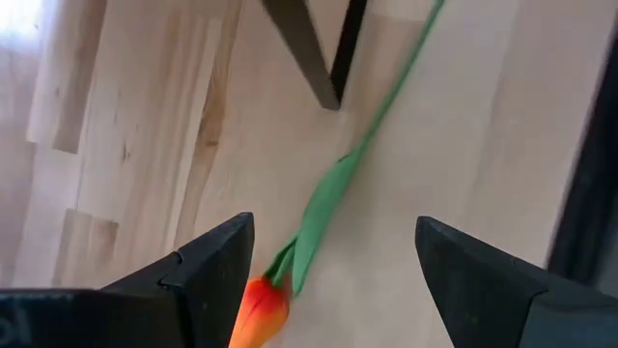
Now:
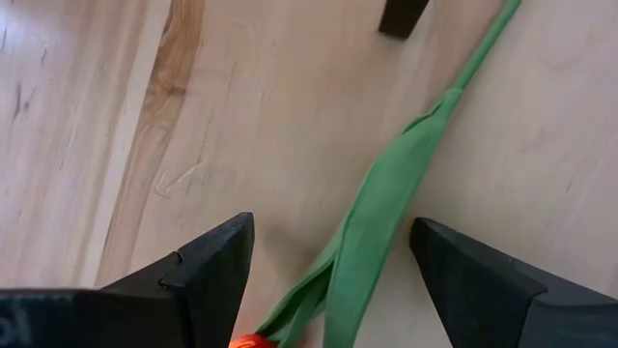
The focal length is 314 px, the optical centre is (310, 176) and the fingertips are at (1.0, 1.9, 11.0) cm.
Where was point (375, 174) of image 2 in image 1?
[319, 189]
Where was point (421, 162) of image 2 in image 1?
[344, 182]
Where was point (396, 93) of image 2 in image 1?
[334, 140]
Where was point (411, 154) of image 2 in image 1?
[339, 178]
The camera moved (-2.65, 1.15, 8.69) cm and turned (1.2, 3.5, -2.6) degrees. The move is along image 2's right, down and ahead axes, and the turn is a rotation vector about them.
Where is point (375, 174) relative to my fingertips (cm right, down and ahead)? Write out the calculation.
Same point in image 1: (319, 189)
Lens distortion: small
With the camera's turn undone = (319, 189) rotated by (-1.2, -3.5, 2.6) degrees = (299, 196)
Shift in x = 299 - 375 = -76 px
Pixels from centre = 299 - 310 = -11 px
Depth = (focal length * move right - pixels from centre * move ahead) / shift = (314 * (-2.65) - (-11) * 8.69) / (-76) = (-832.1 - (-95.59)) / (-76) = -736.51 / (-76) = 9.7 cm
Right of the camera = (x - centre x) * depth / focal length = (375 - 310) * 9.7 / 314 = 2.0 cm
Down from the camera = (y - centre y) * depth / focal length = (174 - 176) * 9.7 / 314 = -0.1 cm
Offset = (right, down, depth) - fingertips = (2.0, -0.1, 9.7) - (1.0, 1.9, 11.0) = (1.0, -2.0, -1.3) cm
Between the fingers? no
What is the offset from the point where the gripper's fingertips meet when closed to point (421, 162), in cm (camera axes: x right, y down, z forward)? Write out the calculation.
Same point in image 1: (344, 182)
Lens distortion: small
With the camera's turn undone = (344, 182) rotated by (-1.2, -3.5, 2.6) degrees = (324, 190)
Shift in x = 324 - 421 = -97 px
Pixels from centre = 324 - 310 = 14 px
Depth = (focal length * move right - pixels from centre * move ahead) / shift = (314 * (-2.65) - 14 * 8.69) / (-97) = (-832.1 - 121.66) / (-97) = -953.76 / (-97) = 9.8 cm
Right of the camera = (x - centre x) * depth / focal length = (421 - 310) * 9.8 / 314 = 3.5 cm
Down from the camera = (y - centre y) * depth / focal length = (162 - 176) * 9.8 / 314 = -0.4 cm
Offset = (right, down, depth) - fingertips = (3.5, -0.4, 9.8) - (1.0, 1.9, 11.0) = (2.5, -2.3, -1.2) cm
Between the fingers? no
